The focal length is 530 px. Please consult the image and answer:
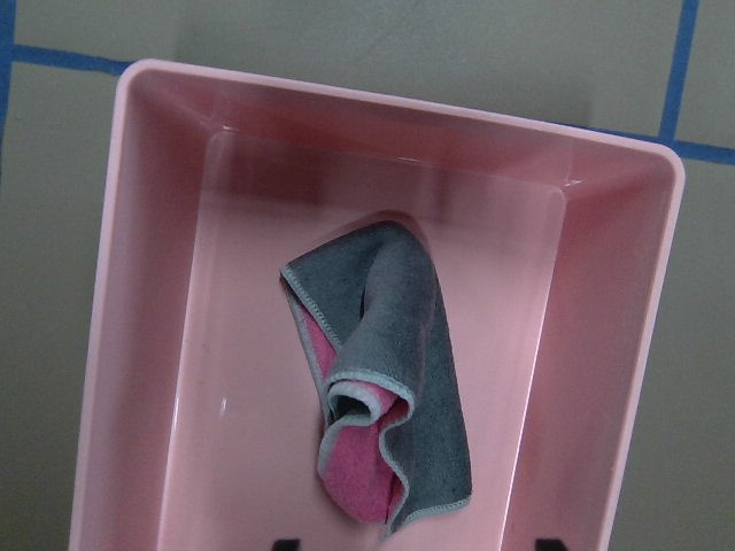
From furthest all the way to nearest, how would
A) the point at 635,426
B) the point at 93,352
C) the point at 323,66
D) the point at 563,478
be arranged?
the point at 635,426 > the point at 323,66 > the point at 563,478 > the point at 93,352

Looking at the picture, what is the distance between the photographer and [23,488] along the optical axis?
339 mm

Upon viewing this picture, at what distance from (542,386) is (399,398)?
0.378 feet

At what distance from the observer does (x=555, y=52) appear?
1.061ft

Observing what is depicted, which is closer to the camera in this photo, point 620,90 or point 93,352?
point 93,352

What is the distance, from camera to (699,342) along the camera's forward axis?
343 millimetres

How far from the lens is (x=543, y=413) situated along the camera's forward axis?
1.044ft

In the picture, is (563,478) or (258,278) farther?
(258,278)

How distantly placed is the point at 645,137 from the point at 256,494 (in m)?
0.33

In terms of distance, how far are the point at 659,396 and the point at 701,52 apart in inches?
8.59

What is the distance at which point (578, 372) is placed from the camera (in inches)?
11.26

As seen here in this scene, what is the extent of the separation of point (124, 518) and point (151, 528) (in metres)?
0.05

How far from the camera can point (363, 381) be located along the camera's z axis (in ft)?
0.80

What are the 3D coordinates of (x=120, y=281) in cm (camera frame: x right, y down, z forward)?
(-11.2, 0.4, 23.8)

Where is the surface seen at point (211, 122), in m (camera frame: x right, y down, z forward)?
(-0.089, -0.086, 0.301)

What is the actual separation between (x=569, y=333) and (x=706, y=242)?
0.391 ft

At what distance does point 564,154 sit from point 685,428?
0.22 meters

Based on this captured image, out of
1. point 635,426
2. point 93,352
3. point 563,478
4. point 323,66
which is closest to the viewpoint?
point 93,352

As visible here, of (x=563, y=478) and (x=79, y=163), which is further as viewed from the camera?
(x=79, y=163)

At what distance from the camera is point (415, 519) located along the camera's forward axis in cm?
32.8

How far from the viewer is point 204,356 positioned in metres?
0.33

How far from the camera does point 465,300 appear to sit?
334mm

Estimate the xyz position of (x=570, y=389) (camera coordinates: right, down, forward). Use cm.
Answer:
(11.0, 6.4, 29.2)
